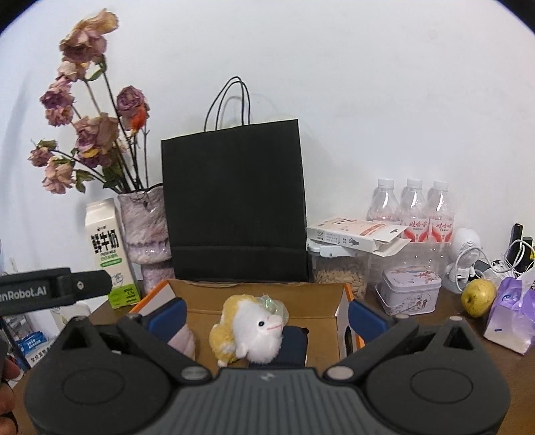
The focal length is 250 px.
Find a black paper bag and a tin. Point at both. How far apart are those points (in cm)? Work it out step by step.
Black paper bag: pixel (234, 207), depth ≈ 40.0 cm
Tin: pixel (411, 294), depth ≈ 36.5 cm
Difference across the image ≈ 33.2 cm
Depth difference = 40.0 - 36.5 = 3.5 cm
Distance = √(difference across the image² + depth difference²) = √(33.2² + 3.5²) = 33.4 cm
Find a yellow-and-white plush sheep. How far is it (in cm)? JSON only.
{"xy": [252, 330], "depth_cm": 25.7}
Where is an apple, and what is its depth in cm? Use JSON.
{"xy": [478, 298], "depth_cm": 30.3}
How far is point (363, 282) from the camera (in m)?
0.412
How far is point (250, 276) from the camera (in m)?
0.431
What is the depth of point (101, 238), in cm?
42.1
